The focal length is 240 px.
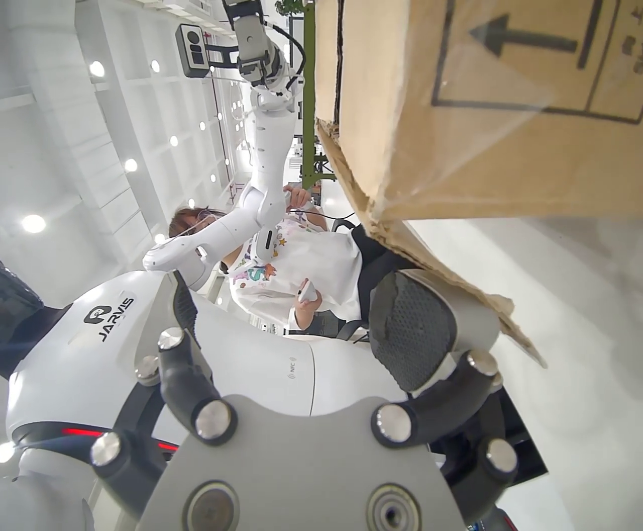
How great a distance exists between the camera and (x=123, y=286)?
376mm

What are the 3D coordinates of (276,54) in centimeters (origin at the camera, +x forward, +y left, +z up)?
(35.6, 5.4, 31.7)

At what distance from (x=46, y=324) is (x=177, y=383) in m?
0.465

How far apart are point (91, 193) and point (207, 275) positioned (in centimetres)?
490.8

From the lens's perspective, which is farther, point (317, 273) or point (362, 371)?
point (317, 273)

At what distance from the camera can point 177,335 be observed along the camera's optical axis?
7.7 cm

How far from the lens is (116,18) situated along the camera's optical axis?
374.3 cm

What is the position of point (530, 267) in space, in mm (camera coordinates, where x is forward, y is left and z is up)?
(177, -173, -6)

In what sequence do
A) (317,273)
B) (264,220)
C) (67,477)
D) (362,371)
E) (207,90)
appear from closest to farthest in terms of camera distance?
(67,477) → (362,371) → (264,220) → (317,273) → (207,90)

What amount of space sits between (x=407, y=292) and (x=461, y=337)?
0.078 ft

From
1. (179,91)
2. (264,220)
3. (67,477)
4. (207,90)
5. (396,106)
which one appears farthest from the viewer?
(207,90)

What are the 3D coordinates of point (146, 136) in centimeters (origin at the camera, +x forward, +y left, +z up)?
(478.4, 336.3, 252.0)

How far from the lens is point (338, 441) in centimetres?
5.4

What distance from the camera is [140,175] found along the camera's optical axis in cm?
477.4

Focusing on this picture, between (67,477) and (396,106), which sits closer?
(396,106)

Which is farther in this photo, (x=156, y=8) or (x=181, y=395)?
(x=156, y=8)

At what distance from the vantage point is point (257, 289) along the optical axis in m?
0.880

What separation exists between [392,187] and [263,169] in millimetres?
581

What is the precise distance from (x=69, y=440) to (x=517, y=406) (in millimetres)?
472

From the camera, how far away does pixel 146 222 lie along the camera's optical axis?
16.977ft

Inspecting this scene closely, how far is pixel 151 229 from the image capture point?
527.4cm

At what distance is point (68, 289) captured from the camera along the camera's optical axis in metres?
3.706

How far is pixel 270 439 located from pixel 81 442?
37.6 centimetres
